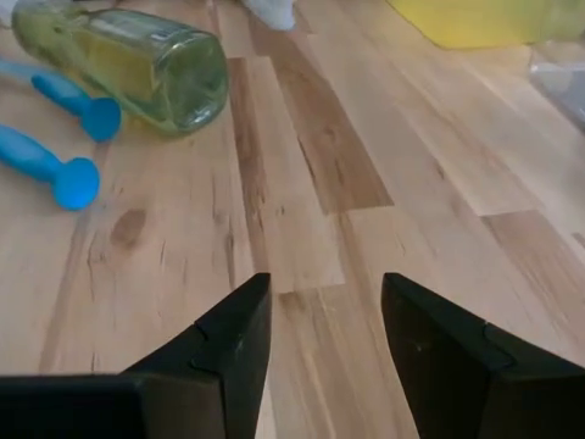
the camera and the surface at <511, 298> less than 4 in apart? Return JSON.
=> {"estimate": false}
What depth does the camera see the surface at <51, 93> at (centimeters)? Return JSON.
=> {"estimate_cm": 29.9}
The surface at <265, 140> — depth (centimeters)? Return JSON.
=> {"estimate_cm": 28.2}
